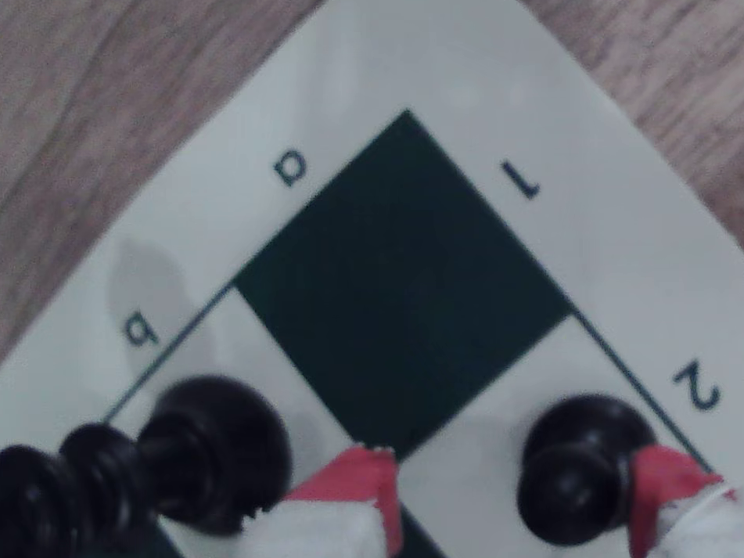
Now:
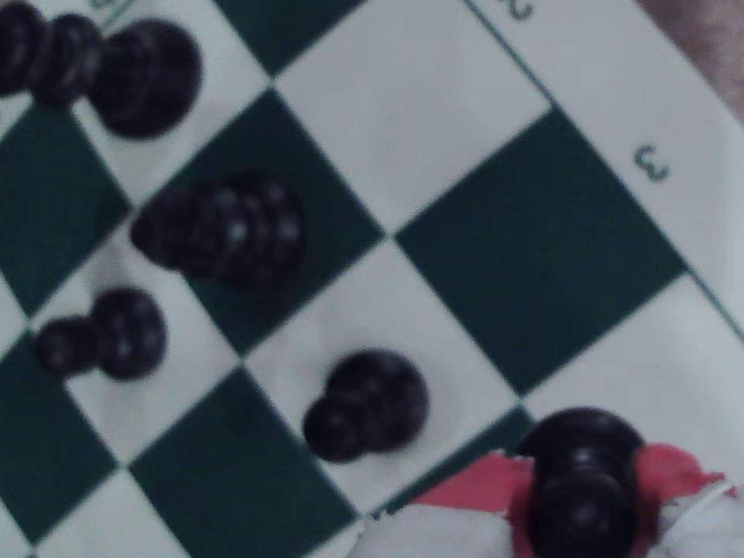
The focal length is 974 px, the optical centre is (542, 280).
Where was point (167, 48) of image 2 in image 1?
[233, 429]
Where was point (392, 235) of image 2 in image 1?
out of view
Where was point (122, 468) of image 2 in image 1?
out of view
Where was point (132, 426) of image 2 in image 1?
out of view
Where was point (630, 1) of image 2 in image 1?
out of view
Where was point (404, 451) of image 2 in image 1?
out of view
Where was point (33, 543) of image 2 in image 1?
out of view
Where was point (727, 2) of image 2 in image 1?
out of view
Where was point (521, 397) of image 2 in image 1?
out of view
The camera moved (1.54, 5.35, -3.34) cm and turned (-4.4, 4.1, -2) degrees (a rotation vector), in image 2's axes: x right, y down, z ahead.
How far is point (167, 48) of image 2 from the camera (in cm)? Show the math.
In image 1: (233, 429)
Lens distortion: too large to triangulate
Depth ≈ 16.2 cm
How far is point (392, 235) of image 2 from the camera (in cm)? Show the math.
In image 1: out of view, so can't triangulate
Depth ≈ 16.8 cm
